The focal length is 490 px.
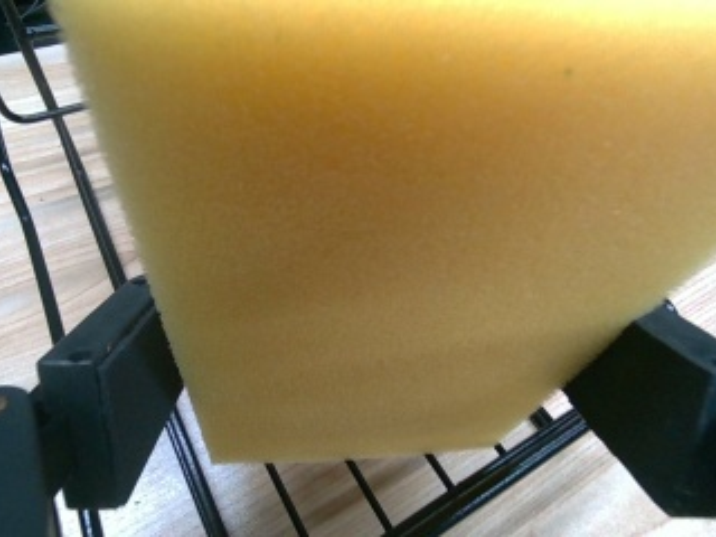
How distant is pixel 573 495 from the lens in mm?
155

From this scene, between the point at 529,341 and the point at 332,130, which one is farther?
the point at 529,341

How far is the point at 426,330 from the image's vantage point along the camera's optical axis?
6.3 centimetres

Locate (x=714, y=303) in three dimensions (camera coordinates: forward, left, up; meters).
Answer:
(0.210, -0.147, -0.014)

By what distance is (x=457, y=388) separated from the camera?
79mm

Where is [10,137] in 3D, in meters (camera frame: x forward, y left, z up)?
(0.219, 0.166, 0.063)

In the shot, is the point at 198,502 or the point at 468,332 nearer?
the point at 468,332

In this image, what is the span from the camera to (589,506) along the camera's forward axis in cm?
15.4

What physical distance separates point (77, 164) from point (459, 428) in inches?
7.63

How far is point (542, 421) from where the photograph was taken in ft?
0.548

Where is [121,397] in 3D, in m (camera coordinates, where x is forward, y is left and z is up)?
(0.066, 0.033, -0.018)

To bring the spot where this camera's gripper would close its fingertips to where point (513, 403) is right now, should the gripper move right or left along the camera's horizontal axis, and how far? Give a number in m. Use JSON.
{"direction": "right", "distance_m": 0.026}

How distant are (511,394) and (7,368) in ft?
0.524

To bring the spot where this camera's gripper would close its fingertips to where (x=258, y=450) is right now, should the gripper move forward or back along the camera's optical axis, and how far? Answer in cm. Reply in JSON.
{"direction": "back", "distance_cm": 2.2}

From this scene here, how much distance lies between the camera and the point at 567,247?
0.174ft

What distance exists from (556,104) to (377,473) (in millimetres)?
136

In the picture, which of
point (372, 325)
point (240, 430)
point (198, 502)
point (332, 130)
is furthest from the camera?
point (198, 502)

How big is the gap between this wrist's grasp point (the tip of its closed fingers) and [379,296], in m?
0.058

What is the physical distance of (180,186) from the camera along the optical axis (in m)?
0.039

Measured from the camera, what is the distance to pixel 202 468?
0.144 meters

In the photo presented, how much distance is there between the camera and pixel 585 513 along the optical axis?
6.00 inches

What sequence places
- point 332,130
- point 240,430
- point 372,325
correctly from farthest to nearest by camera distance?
point 240,430 > point 372,325 > point 332,130

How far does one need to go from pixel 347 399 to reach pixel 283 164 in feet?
0.158

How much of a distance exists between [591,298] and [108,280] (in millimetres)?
171

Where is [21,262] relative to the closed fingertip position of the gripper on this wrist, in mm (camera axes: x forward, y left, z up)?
(65, 132, 10)

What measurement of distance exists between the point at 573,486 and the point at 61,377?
0.153 metres
